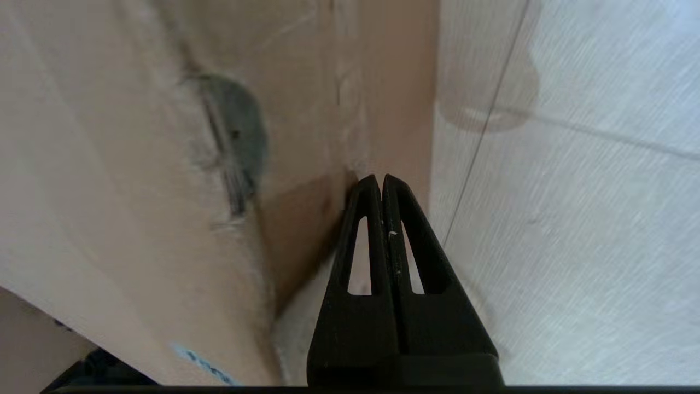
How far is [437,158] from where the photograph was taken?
231 millimetres

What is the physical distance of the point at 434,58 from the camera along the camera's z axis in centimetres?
19.5

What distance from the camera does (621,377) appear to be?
264 mm

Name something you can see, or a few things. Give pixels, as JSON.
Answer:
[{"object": "box", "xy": [164, 192]}]
